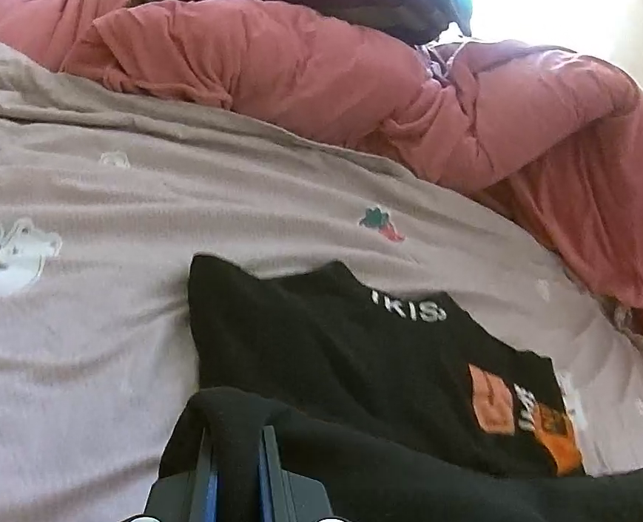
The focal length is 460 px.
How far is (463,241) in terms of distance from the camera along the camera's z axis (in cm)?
62.9

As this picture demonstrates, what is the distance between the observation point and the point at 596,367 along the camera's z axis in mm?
540

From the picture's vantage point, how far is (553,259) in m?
0.716

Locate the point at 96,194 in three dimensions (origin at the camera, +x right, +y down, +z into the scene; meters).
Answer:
(-0.200, -0.066, 0.377)

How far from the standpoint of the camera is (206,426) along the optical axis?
10.6 cm

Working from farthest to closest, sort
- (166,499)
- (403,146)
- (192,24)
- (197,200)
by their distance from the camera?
(403,146) → (192,24) → (197,200) → (166,499)

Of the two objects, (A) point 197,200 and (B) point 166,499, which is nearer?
(B) point 166,499

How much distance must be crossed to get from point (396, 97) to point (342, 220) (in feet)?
0.745

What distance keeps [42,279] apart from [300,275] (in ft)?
0.703

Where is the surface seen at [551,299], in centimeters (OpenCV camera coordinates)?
(35.3, 4.4, 63.2)

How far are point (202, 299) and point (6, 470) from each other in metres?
0.179

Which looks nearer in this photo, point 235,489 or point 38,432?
point 235,489

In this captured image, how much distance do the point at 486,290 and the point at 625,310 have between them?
38.9cm

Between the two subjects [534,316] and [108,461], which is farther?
[534,316]

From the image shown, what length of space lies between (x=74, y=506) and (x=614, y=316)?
0.846 meters

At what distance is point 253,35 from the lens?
20.97 inches

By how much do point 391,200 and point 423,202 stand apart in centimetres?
5.4

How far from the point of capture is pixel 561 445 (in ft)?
1.155

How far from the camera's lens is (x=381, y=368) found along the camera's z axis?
1.145 feet

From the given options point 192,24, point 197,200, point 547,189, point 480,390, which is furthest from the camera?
point 547,189

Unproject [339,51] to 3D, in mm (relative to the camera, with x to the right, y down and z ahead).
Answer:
(35, -290, 584)

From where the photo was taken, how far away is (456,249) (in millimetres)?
605

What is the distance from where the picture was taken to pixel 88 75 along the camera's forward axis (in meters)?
0.496
